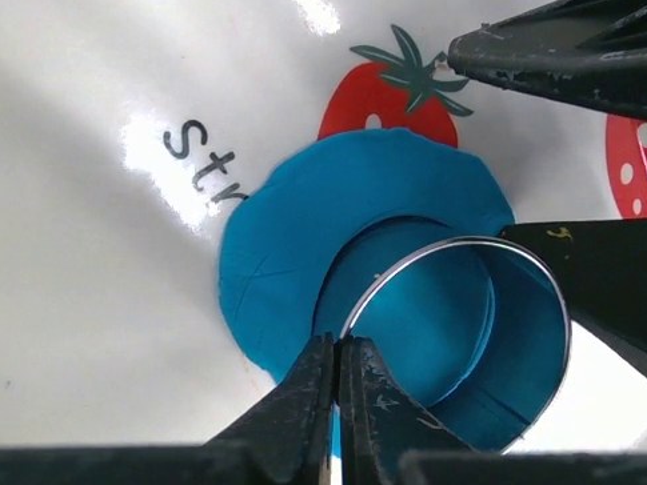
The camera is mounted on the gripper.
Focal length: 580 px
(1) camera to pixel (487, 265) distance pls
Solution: 18.6 cm.
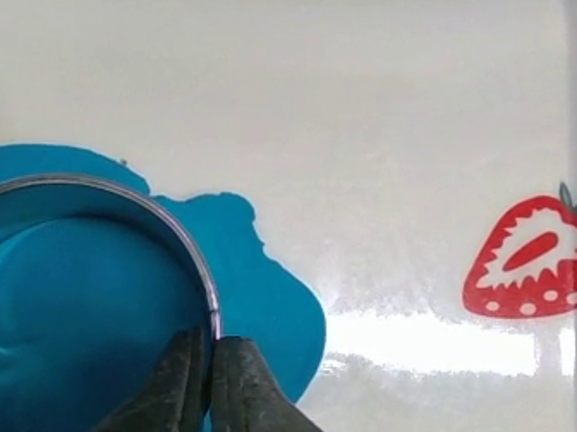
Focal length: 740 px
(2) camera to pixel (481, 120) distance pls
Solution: 20.1 cm.
